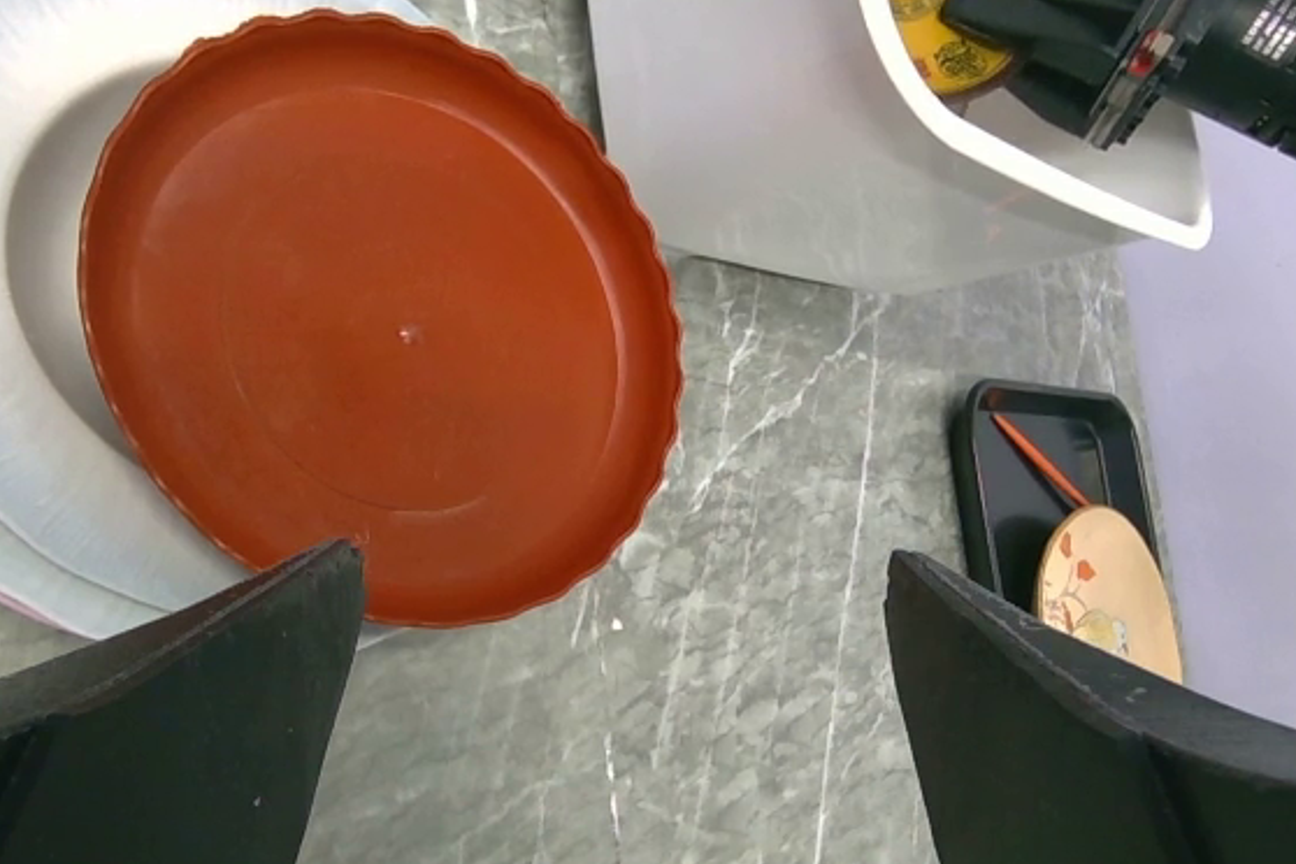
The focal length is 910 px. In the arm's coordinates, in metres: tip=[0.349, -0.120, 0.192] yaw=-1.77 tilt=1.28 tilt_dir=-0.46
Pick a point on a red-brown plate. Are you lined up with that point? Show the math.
Red-brown plate: pixel (372, 317)
Going straight down, the gripper lands at: (265, 642)
Error right in the picture ~ -0.002 m
Error up in the picture ~ 0.088 m
Picture right, in the arm's axes = (cos(yaw), sin(yaw)) = (cos(-1.77), sin(-1.77)) = (-0.198, -0.980)
Picture up, in the arm's axes = (-sin(yaw), cos(yaw)) = (0.980, -0.198)
Move = error right * picture right + error up * picture up = -0.002 * (-0.198, -0.980) + 0.088 * (0.980, -0.198) = (0.087, -0.015) m
New position = tip + move = (0.349, -0.120) + (0.087, -0.015) = (0.436, -0.135) m
Length of the move = sqrt(0.087**2 + (-0.015)**2) = 0.088 m
Lined up (within 0.02 m)? 0.088 >= 0.02, so no
